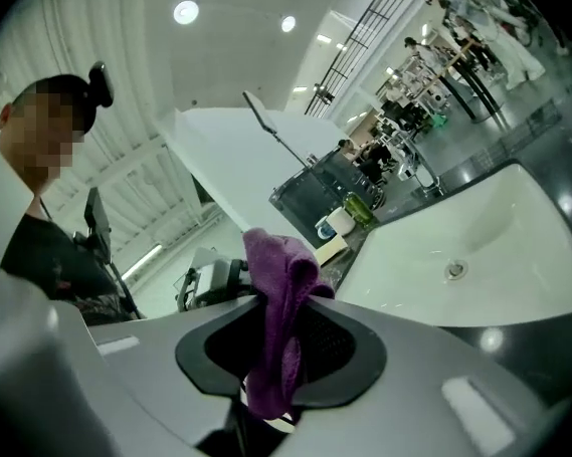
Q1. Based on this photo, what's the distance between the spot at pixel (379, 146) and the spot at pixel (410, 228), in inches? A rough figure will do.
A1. ~125 inches

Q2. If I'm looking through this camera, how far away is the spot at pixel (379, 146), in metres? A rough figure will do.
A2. ~2.53 metres

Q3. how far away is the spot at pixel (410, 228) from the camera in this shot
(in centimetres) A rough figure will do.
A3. ~31 centimetres

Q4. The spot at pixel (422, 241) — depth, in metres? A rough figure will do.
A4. ~0.25 metres

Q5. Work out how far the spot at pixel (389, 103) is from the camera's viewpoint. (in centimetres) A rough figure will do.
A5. ~243 centimetres

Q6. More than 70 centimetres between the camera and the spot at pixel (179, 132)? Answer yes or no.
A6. Yes

